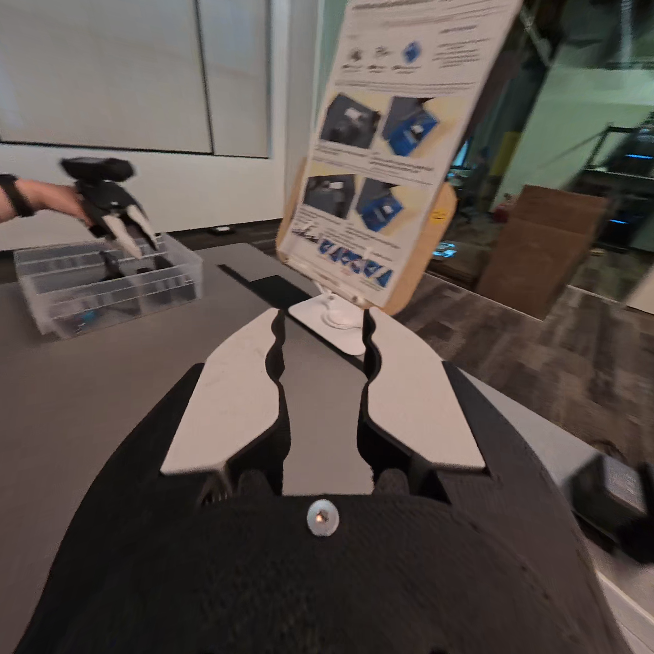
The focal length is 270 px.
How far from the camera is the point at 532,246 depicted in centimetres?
221.0

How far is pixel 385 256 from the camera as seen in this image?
0.466 meters

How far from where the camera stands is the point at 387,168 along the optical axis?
0.450 m

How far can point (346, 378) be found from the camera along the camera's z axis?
1.716 feet

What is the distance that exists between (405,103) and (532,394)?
1.767 meters

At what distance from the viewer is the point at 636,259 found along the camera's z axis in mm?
4255

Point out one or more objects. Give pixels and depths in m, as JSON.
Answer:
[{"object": "grey table", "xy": [106, 371], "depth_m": 0.460}, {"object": "bin", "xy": [106, 286], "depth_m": 0.496}, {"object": "white stand", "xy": [336, 318], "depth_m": 0.663}, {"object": "tilted instruction board", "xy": [382, 148], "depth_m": 0.452}]

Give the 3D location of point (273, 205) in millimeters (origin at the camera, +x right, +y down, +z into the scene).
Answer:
(-697, -1588, 3589)

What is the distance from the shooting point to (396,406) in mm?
77

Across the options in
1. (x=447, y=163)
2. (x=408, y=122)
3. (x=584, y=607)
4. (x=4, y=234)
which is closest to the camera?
(x=584, y=607)

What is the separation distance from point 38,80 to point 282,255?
8.948 feet

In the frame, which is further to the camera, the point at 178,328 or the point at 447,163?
the point at 178,328

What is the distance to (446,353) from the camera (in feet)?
5.983

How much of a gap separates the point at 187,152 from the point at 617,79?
19.939 ft

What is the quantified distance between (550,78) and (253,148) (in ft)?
16.708

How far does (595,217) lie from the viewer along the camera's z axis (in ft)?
6.290

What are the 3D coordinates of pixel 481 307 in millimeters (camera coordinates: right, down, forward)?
(1378, -178, 2452)

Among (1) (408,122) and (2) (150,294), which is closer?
(1) (408,122)
